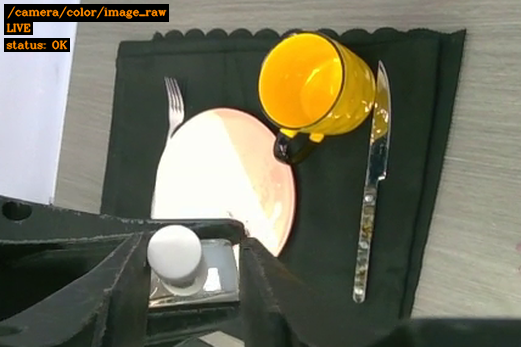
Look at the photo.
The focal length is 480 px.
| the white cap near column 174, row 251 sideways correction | Left 0.2 inches. |
